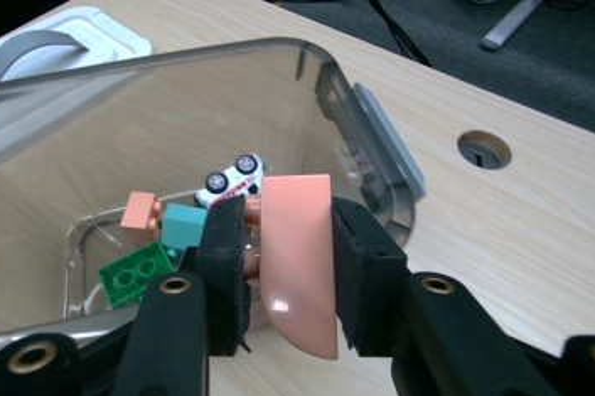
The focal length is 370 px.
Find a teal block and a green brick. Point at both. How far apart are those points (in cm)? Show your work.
Teal block: pixel (186, 228), depth ≈ 27.1 cm
Green brick: pixel (137, 275), depth ≈ 26.2 cm
Gap in the image plane ≈ 4.7 cm
Depth gap = 27.1 - 26.2 = 0.9 cm
Distance = sqrt(gap in the image plane^2 + depth gap^2) = sqrt(4.7^2 + 0.9^2) = 4.8 cm
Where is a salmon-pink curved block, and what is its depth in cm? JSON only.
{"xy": [299, 253], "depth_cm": 9.8}
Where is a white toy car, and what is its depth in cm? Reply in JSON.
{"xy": [235, 179], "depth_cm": 28.0}
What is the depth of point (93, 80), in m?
0.228
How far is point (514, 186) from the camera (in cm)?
32.7
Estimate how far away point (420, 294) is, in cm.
6.7
